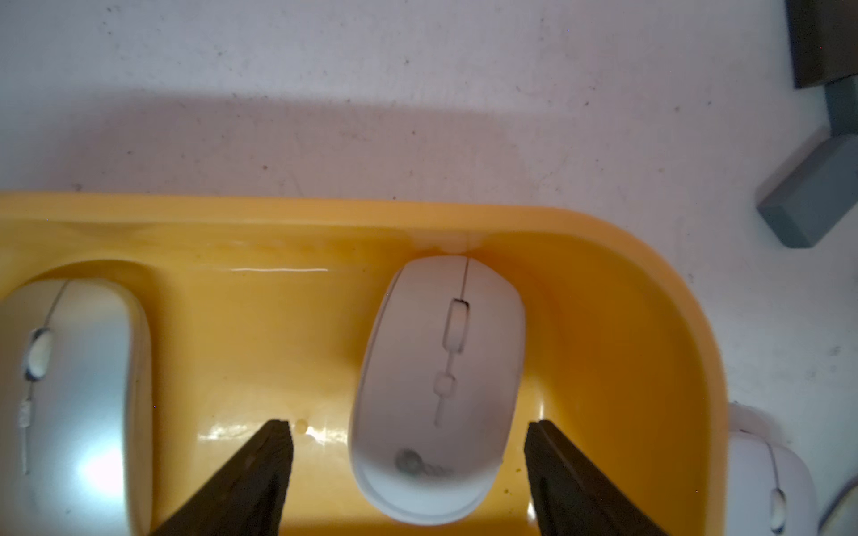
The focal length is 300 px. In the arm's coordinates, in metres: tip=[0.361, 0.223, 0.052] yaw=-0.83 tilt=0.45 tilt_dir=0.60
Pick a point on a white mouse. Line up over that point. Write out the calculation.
White mouse: pixel (441, 370)
Where the gripper would land: (419, 439)
Gap right in the image ≈ 0.006 m
Gap up in the image ≈ 0.023 m
Image right, in the arm's axes = (cos(yaw), sin(yaw)) = (cos(-0.83), sin(-0.83)) = (0.675, -0.738)
Image up, in the arm's axes = (-sin(yaw), cos(yaw)) = (0.738, 0.675)
Move = gap right * image right + gap up * image up = 0.006 * (0.675, -0.738) + 0.023 * (0.738, 0.675) = (0.021, 0.011) m
Target = tip + move = (0.361, 0.223) + (0.021, 0.011) = (0.382, 0.234) m
Length of the move = sqrt(0.021^2 + 0.011^2) = 0.024 m
Lined up before moving (within 0.02 m)? 0.024 >= 0.02, so no
